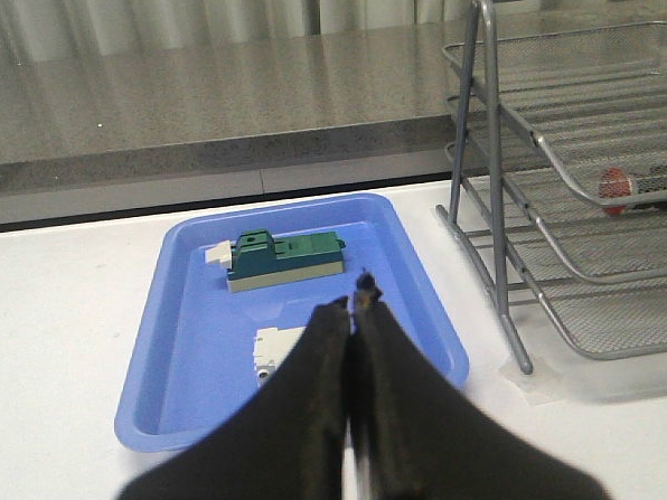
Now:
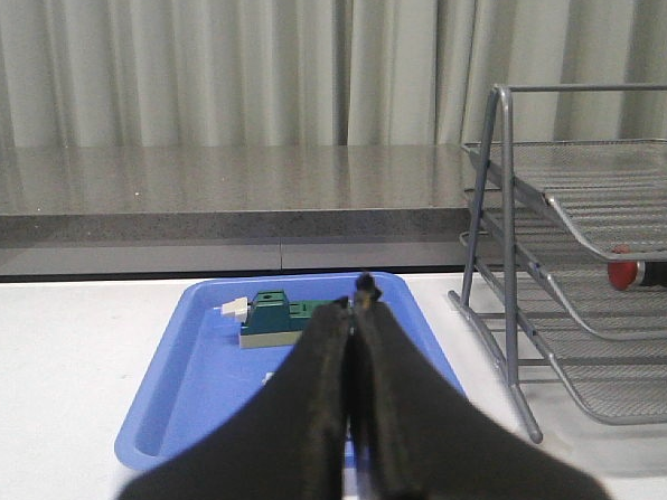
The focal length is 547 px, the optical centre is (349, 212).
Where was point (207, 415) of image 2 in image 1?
[204, 373]
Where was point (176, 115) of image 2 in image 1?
[130, 17]
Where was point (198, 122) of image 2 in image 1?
[156, 23]
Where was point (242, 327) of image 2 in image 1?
[228, 272]
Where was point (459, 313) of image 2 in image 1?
[447, 230]
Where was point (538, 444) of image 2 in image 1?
[529, 377]
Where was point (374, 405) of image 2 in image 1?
on the gripper
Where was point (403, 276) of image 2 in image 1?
[389, 193]
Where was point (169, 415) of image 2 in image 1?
[166, 377]
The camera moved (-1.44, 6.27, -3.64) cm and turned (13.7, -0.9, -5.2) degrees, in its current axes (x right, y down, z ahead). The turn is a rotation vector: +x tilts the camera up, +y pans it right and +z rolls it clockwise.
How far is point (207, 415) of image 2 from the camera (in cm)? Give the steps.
In image 1: (204, 373)
Lens distortion: small
Corrected for the turn = (204, 373) rotated by (-13.7, 0.9, 5.2) degrees = (177, 512)
Parallax in y = 512 - 415 = 97 px
Pixels from centre = 512 - 212 = 300 px
Depth = (focal length * move down - pixels from centre * move ahead) / parallax = (547 * 6.27 - 300 * (-3.64)) / 97 = (3429.69 - (-1092)) / 97 = 4521.69 / 97 = 46.6 cm
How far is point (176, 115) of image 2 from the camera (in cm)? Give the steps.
In image 1: (130, 17)
Lens distortion: small
Corrected for the turn = (130, 17) rotated by (-13.7, 0.9, 5.2) degrees = (164, 139)
Parallax in y = 139 - 115 = 24 px
Pixels from centre = 139 - 212 = -73 px
Depth = (focal length * move down - pixels from centre * move ahead) / parallax = (547 * 6.27 - (-73) * (-3.64)) / 24 = (3429.69 - 265.72) / 24 = 3163.97 / 24 = 131.8 cm
